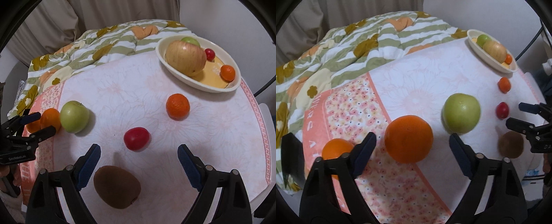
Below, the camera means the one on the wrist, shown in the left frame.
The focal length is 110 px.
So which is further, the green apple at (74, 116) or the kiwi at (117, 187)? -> The green apple.
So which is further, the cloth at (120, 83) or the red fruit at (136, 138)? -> The cloth.
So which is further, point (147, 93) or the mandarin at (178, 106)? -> Point (147, 93).
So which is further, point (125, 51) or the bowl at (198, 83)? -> Point (125, 51).
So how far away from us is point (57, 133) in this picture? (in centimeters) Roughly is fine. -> 18 cm.
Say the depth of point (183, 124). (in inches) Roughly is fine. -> 6 in.
